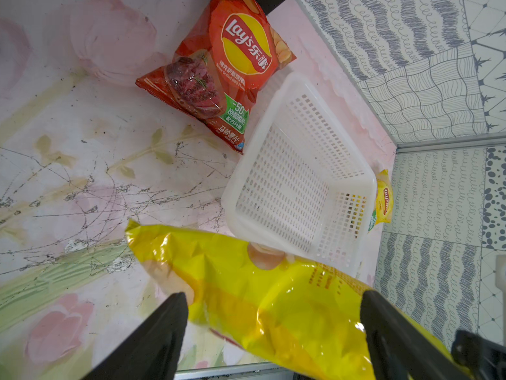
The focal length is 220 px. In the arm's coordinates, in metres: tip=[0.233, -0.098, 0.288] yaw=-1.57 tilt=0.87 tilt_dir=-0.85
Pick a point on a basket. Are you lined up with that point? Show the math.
Basket: pixel (290, 181)
Going straight down, the gripper lands at: (144, 231)
Gap right in the picture ≈ 0.276 m
Gap up in the picture ≈ 0.077 m
Picture right, in the arm's axes = (cos(yaw), sin(yaw)) = (cos(-1.57), sin(-1.57)) = (0.001, -1.000)
Picture up, in the arm's axes = (-sin(yaw), cos(yaw)) = (1.000, 0.001)
Move = gap right × picture right + gap up × picture up = 0.276 × (0.001, -1.000) + 0.077 × (1.000, 0.001) = (0.077, -0.276) m
New position = tip + move = (0.233, -0.098) + (0.077, -0.276) = (0.310, -0.374) m
Length of the move = √(0.077² + (-0.276)²) = 0.287 m
Lined up (within 0.02 m)? 0.287 ≥ 0.02, so no
